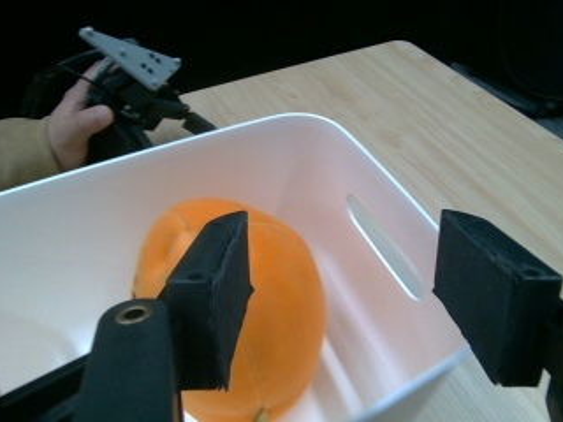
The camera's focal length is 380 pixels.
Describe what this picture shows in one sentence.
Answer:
Two black gripper fingers reach over a white bin holding a rounded orange object, on a wooden-looking table where a person's hand holds a device in the background.
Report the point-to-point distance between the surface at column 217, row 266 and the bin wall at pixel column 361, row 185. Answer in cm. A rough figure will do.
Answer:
17 centimeters
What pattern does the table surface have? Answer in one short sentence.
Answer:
It has a light wood-grain pattern.
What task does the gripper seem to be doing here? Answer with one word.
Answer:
Grasping
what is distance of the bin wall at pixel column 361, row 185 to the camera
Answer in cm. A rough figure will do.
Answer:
23 centimeters
